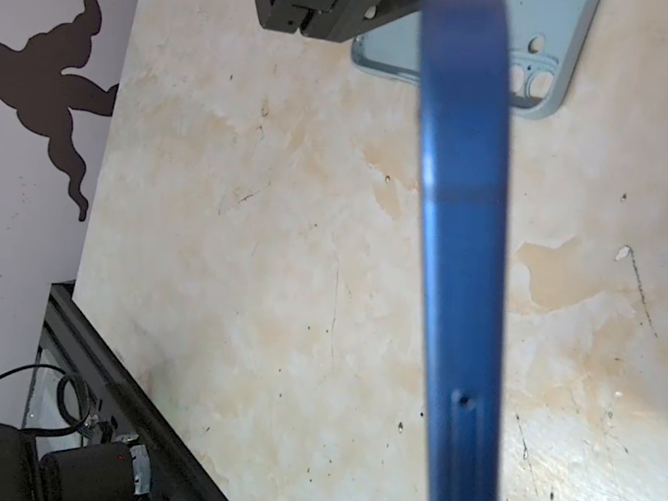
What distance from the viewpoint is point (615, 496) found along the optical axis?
0.20 meters

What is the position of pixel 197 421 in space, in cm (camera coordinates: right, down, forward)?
(-9.3, 11.7, 44.7)

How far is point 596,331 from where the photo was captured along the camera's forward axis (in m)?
0.21

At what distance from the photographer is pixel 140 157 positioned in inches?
22.84

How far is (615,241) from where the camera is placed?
0.664 ft

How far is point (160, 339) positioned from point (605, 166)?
0.40 metres

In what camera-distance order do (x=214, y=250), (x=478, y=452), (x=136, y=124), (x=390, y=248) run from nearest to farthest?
1. (x=478, y=452)
2. (x=390, y=248)
3. (x=214, y=250)
4. (x=136, y=124)

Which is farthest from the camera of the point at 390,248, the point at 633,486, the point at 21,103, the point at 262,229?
the point at 21,103

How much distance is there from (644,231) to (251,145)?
0.980ft

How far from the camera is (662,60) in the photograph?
0.630 ft

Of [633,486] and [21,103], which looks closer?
[633,486]

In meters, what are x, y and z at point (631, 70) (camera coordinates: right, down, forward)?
(0.120, -0.069, 0.202)

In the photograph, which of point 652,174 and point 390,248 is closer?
point 652,174

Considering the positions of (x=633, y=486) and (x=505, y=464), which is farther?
(x=505, y=464)

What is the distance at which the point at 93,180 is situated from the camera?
0.73 meters

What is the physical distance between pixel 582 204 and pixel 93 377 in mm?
528

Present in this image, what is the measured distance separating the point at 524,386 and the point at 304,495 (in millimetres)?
167

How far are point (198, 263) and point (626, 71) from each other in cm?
35.3

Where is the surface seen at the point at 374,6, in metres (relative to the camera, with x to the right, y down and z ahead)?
(0.019, -0.100, 0.242)

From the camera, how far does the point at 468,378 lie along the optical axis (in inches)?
2.24

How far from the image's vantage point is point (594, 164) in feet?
0.69

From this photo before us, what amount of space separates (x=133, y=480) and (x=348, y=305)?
24.4 cm

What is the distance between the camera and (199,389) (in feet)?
1.48
